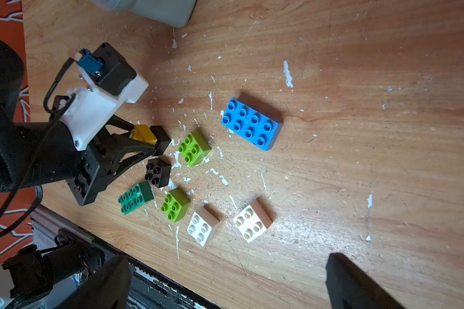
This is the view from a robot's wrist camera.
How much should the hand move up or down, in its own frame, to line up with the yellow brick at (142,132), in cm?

3.9 down

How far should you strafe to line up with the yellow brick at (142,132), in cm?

12.6 left

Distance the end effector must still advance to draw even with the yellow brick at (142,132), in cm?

22.3

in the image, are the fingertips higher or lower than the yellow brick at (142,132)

lower

